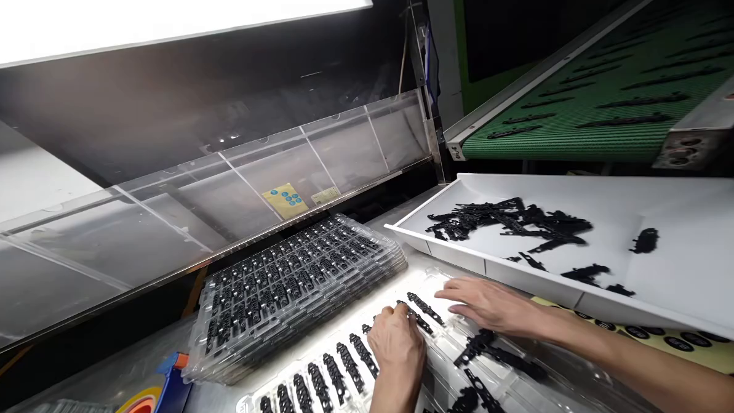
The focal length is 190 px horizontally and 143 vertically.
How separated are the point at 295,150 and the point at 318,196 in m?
0.191

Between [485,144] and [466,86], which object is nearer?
[485,144]

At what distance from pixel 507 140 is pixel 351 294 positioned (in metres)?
0.577

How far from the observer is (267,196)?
53.5 cm

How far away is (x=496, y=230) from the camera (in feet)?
1.754

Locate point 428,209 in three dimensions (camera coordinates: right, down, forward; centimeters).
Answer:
(19.5, 1.1, 64.6)

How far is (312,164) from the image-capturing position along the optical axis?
0.564 meters

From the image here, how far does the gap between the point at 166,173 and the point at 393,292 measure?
0.626 metres

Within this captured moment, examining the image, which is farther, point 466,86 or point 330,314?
point 466,86

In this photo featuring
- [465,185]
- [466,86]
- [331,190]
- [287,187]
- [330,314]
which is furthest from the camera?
[466,86]

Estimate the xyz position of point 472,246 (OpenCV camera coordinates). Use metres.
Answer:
(0.260, 0.131, 0.509)

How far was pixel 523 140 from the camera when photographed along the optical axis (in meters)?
0.435

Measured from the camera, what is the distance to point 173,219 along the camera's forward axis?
444 millimetres

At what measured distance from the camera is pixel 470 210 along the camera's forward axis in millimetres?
621

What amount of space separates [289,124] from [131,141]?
0.373m

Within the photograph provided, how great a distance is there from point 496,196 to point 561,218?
173 mm

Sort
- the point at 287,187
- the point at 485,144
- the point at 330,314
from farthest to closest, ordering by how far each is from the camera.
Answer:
1. the point at 287,187
2. the point at 485,144
3. the point at 330,314

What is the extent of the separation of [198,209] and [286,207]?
0.219 metres

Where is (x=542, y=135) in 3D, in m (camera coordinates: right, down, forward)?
(0.340, -0.185, 0.412)

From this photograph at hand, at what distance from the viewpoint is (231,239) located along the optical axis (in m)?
0.537

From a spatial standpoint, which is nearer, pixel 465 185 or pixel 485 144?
pixel 485 144

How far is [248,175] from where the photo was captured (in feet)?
1.607

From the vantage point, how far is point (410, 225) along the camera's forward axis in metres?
0.593
